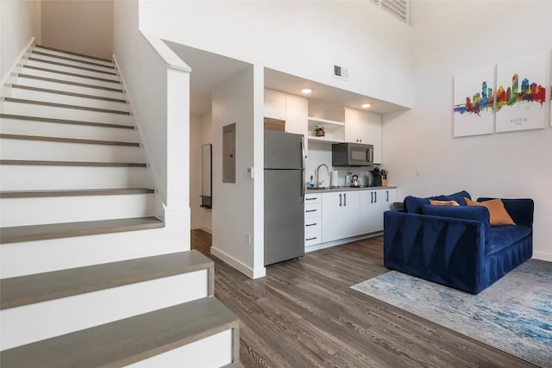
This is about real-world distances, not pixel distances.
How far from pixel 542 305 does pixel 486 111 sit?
115 inches

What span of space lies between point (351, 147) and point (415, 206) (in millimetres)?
1944

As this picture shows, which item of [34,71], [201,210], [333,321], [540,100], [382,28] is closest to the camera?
[333,321]

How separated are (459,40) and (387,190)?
274cm

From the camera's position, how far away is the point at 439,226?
275 cm

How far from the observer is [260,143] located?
3088 millimetres

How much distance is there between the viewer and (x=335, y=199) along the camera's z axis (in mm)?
4289

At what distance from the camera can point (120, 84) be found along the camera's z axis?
137 inches

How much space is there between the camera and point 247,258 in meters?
3.19

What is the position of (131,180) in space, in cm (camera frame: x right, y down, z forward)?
(-116, -3, 219)

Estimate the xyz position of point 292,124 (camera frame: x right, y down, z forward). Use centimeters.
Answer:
(26, -92, 420)

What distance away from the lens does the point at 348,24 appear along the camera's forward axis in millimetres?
4000

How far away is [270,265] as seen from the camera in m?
3.44

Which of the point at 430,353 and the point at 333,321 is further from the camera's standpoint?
the point at 333,321

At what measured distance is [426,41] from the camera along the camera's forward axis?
192 inches

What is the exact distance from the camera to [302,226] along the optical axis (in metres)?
3.70

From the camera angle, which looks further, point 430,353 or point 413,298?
point 413,298

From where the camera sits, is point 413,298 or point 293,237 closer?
point 413,298

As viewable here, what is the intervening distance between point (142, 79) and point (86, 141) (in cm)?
72

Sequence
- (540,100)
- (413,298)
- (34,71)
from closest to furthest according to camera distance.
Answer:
(413,298) < (34,71) < (540,100)

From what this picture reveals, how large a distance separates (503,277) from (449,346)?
1790 mm

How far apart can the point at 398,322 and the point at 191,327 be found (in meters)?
1.63

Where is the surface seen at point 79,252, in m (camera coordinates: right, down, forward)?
(-1.04, 0.36, 1.44)
